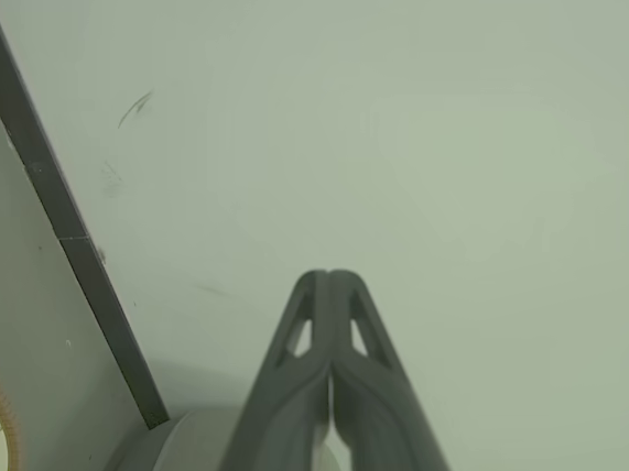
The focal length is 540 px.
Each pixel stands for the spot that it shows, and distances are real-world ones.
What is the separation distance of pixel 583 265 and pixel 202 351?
0.528 meters

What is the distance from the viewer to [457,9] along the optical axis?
50.6cm

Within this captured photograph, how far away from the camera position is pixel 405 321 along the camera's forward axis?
709mm

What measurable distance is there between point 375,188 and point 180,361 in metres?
0.414

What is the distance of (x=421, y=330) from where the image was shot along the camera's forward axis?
2.338 ft

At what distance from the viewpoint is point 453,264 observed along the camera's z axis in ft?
2.140

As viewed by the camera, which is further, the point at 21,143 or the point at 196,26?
the point at 21,143

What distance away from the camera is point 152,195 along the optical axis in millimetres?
677

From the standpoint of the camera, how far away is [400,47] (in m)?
0.534

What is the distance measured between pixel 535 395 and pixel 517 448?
11.2cm

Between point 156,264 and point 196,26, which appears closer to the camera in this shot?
point 196,26

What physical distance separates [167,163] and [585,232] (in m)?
0.490

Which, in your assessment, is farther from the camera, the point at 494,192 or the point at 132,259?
the point at 132,259

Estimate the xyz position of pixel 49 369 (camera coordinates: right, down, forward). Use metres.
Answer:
(-0.337, 0.171, 0.706)

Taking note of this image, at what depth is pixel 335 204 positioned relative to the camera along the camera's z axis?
2.099 feet

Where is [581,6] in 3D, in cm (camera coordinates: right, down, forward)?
(25.0, -21.5, 48.2)

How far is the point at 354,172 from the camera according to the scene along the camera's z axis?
614 millimetres

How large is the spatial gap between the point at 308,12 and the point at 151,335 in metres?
0.514

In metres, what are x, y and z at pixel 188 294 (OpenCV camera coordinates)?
(-0.169, 0.080, 0.751)

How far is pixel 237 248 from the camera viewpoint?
2.287ft

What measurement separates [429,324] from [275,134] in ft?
1.034
